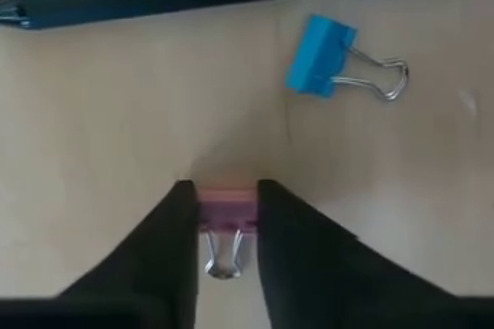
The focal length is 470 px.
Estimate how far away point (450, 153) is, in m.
0.097
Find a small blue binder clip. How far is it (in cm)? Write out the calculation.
Position in the image: (325, 49)
Edge pixels: (298, 49), (401, 90)
Apparent size = √((401 - 298)² + (90 - 49)²) = 111 px
True size ≈ 2.3 cm
Depth = focal length · true size / apparent size = 470 · 2.3 / 111 = 9.7 cm
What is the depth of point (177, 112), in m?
0.098
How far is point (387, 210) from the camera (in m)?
0.102
